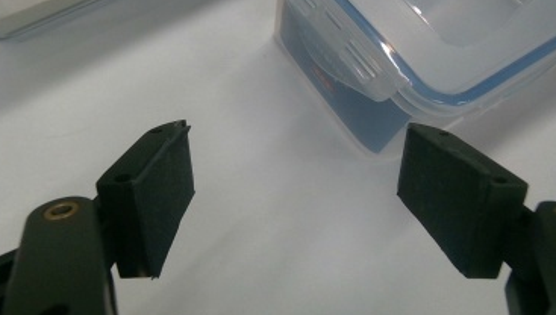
(1) Pick the nearer of pixel <424, 99> and pixel <59, 50>. Answer in JSON.
Solution: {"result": "pixel <424, 99>"}
(2) How far away from the viewer does pixel <323, 138> sit, in inches? No need to be exact. Answer in JSON.
Solution: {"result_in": 7}
(3) camera to pixel <376, 135> distance pls
Give it in inches. No need to be exact. Answer in JSON.
Solution: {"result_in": 7}
(4) From this vantage point, how far off is pixel <140, 31>, in inches? No need to be exact. Answer in JSON.
Solution: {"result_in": 8}
(5) Does the gap between the lens and pixel <449, 8> exceed 8 inches? Answer in JSON.
Solution: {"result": false}
(6) Estimate the distance that separates pixel <424, 99> and pixel <323, 138>. Give it in inches. No need to be exact. Answer in JSON.
Solution: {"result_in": 3}
